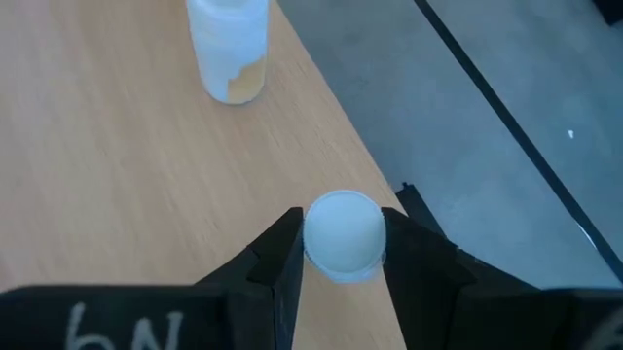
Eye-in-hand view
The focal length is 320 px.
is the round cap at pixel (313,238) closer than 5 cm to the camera Nope
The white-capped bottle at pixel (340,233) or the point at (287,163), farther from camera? point at (287,163)
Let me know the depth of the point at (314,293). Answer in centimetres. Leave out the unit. 14.7
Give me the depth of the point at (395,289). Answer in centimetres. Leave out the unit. 9.2
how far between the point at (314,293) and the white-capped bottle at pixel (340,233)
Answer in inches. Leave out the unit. 2.6
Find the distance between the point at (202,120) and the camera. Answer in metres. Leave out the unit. 0.164
